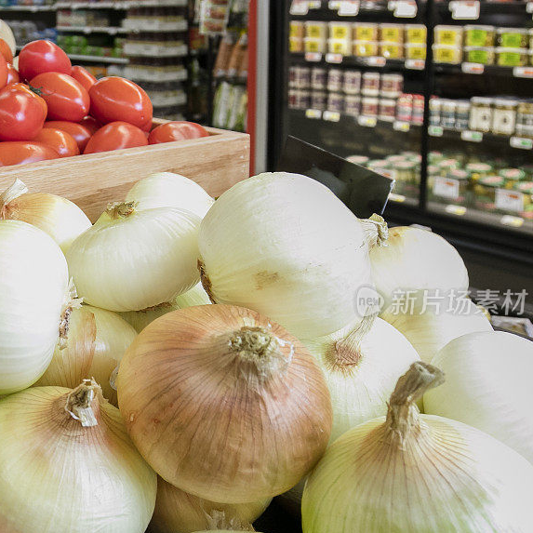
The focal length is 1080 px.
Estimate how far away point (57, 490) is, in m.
0.535
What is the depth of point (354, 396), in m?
0.596
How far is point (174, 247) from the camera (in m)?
0.624
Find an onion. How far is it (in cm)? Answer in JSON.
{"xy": [224, 404], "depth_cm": 52.6}
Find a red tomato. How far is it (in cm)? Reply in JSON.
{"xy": [15, 154], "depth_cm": 89.5}
